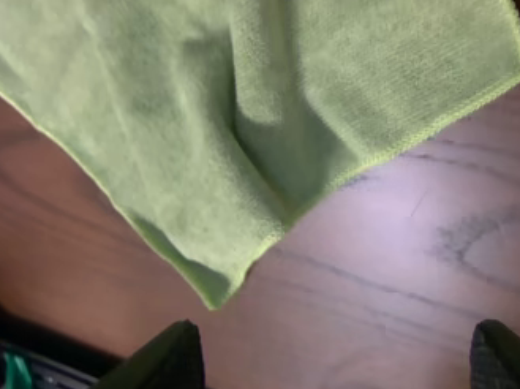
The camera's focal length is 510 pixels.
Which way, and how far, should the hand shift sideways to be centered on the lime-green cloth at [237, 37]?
Left by 39 millimetres
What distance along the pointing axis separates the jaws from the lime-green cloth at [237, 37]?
Approximately 144 millimetres
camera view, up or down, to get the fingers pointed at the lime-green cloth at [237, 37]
Up
